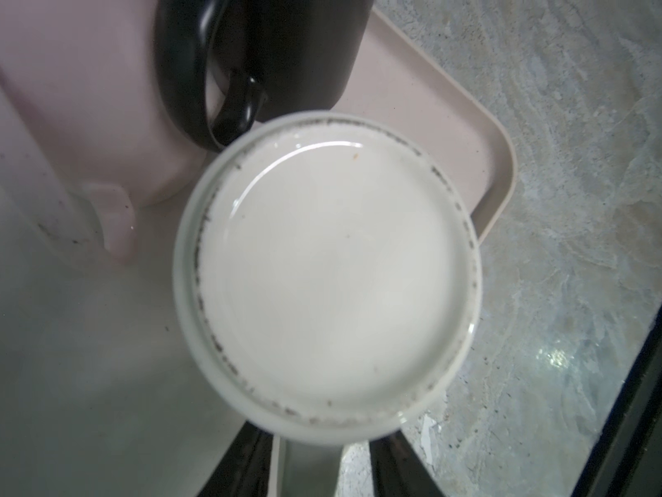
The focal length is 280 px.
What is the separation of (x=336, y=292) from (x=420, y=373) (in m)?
0.028

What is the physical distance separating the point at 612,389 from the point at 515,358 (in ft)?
0.215

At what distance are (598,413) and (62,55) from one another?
0.280 metres

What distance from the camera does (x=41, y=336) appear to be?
11.9 centimetres

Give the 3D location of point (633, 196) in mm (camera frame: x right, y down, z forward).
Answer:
(204, -32, 200)

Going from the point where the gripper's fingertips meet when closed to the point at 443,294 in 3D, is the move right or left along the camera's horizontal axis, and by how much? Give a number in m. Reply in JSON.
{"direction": "right", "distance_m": 0.034}

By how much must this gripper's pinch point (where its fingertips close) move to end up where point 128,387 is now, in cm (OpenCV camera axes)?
(-8.8, 0.7, 3.0)

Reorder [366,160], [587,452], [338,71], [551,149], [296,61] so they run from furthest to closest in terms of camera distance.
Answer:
[551,149] > [587,452] > [338,71] > [296,61] > [366,160]

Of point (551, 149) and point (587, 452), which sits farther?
point (551, 149)

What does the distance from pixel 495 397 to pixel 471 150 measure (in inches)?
5.33

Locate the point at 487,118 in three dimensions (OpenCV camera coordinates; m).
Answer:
(0.092, -0.072, 0.172)

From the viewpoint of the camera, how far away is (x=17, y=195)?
73mm

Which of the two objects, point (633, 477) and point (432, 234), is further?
point (633, 477)

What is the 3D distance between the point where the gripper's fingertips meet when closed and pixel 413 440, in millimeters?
83

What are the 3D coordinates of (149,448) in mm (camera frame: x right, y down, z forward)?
(-83, 85, 120)

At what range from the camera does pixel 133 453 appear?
0.119 meters

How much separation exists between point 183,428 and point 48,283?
8.9 centimetres

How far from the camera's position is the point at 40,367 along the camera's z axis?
0.117m

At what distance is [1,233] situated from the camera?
0.123m

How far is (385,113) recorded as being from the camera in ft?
0.562

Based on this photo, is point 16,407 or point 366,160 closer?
point 366,160

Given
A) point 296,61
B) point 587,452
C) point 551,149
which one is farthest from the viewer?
point 551,149

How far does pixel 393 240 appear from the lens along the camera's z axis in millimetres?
73

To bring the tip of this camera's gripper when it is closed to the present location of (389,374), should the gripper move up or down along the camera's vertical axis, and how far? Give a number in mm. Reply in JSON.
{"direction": "up", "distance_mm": 25}

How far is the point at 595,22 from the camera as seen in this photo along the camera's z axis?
220 millimetres

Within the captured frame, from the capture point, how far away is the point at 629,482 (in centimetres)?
16.3

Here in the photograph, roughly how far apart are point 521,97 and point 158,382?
268 millimetres
